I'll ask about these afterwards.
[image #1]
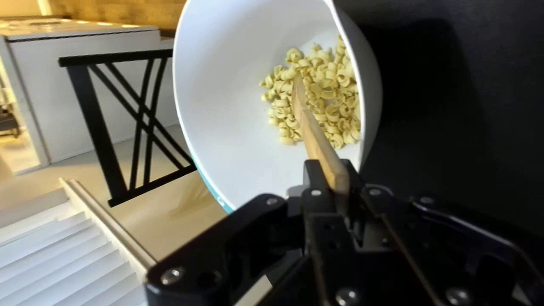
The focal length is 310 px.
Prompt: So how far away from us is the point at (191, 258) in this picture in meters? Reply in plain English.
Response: Judging by eye, the point at (191, 258) is 0.092 m from the camera.

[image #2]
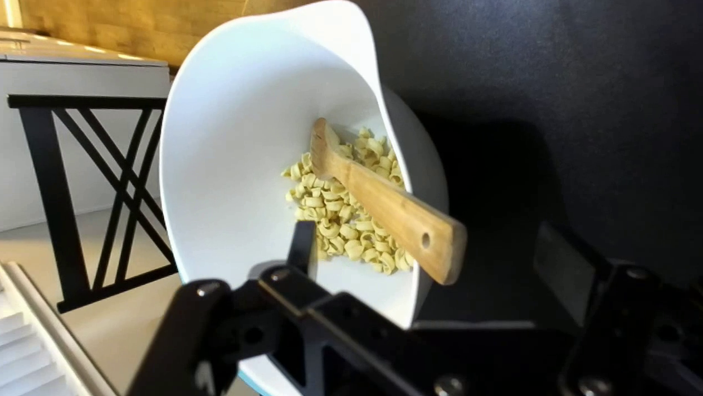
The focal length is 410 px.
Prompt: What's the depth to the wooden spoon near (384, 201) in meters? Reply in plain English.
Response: The wooden spoon near (384, 201) appears at a camera distance of 0.219 m.

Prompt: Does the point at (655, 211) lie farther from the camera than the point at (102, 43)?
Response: no

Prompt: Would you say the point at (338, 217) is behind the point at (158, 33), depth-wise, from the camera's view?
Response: no

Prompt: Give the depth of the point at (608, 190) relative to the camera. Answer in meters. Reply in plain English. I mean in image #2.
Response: From where the picture was taken, the point at (608, 190) is about 0.294 m away.

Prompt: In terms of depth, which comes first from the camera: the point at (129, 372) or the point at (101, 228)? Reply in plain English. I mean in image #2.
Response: For the point at (129, 372) versus the point at (101, 228), closer to the camera is the point at (129, 372).

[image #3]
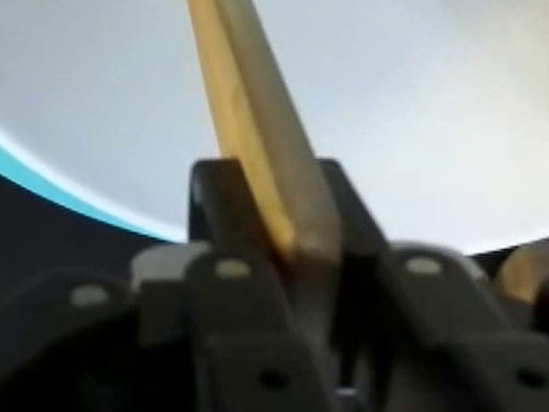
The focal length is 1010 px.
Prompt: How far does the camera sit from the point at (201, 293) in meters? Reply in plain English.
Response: Relative to the camera, the point at (201, 293) sits at a depth of 0.123 m.

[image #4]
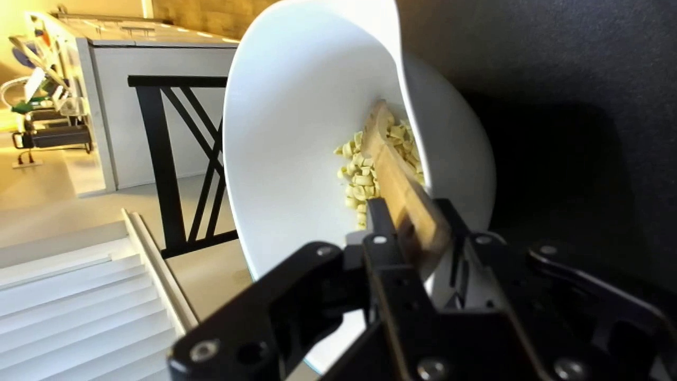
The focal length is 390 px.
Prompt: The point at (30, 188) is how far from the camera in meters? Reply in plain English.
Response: The point at (30, 188) sits 1.665 m from the camera.

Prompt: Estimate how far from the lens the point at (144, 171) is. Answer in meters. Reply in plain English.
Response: The point at (144, 171) lies at roughly 1.710 m from the camera.

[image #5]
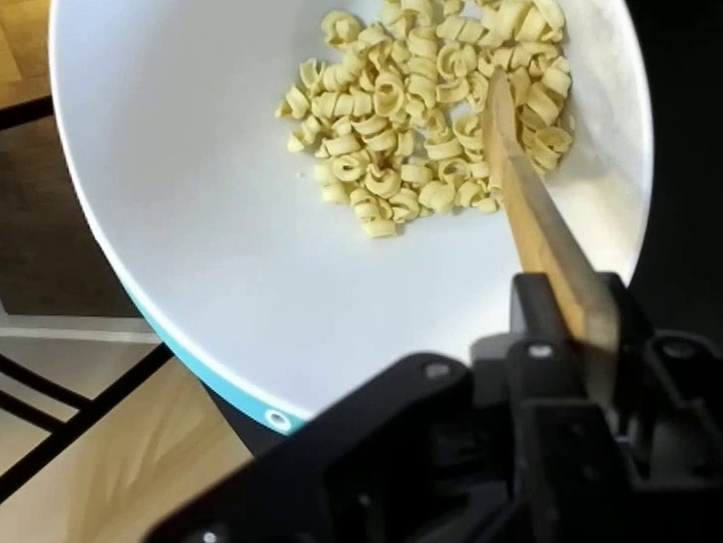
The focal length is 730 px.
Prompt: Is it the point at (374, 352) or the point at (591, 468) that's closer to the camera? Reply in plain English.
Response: In the depth comparison of the point at (374, 352) and the point at (591, 468), the closer one is the point at (591, 468).

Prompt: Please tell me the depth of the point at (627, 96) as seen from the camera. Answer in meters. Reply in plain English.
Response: The point at (627, 96) sits 0.271 m from the camera.

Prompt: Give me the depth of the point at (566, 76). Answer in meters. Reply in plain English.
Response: Measured from the camera, the point at (566, 76) is 0.390 m away.

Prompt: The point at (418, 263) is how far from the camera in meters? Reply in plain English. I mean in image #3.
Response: The z-distance from the camera to the point at (418, 263) is 0.136 m.

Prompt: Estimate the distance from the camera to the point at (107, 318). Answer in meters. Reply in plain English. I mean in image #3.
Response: The camera's distance to the point at (107, 318) comes out to 0.117 m.

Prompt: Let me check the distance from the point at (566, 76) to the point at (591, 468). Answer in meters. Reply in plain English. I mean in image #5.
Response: Taking depth into account, the point at (566, 76) and the point at (591, 468) are 0.340 m apart.

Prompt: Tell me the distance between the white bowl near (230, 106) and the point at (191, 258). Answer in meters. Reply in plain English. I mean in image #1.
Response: Straight-line distance, the white bowl near (230, 106) to the point at (191, 258): 0.394 m.

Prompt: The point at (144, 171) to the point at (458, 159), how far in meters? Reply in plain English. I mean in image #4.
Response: Straight-line distance, the point at (144, 171) to the point at (458, 159): 1.762 m.

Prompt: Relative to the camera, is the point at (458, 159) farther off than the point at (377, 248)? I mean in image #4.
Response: yes

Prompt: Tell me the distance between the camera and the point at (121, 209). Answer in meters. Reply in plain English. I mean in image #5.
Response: Relative to the camera, the point at (121, 209) sits at a depth of 0.401 m.

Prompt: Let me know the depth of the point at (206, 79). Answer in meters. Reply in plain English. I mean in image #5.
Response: The camera sees the point at (206, 79) at a depth of 0.419 m.

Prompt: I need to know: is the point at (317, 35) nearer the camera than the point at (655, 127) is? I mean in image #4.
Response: no

